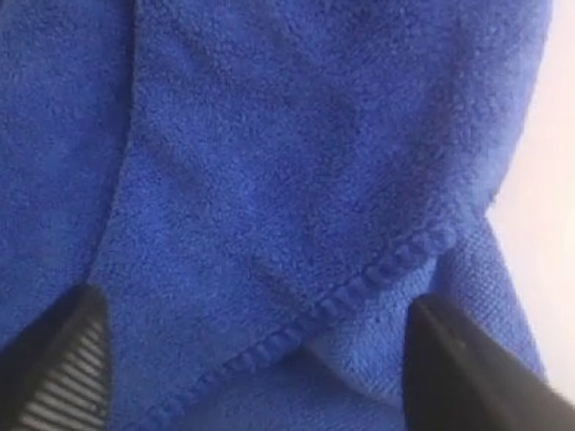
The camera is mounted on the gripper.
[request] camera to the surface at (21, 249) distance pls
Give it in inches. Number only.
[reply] 7.2
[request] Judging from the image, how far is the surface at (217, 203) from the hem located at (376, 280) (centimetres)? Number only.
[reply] 4.1
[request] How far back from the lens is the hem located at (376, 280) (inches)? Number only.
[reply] 6.2
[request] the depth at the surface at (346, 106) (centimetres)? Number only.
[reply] 15.8
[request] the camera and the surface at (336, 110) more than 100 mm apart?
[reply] Yes.
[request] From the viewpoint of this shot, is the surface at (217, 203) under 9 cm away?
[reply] No.
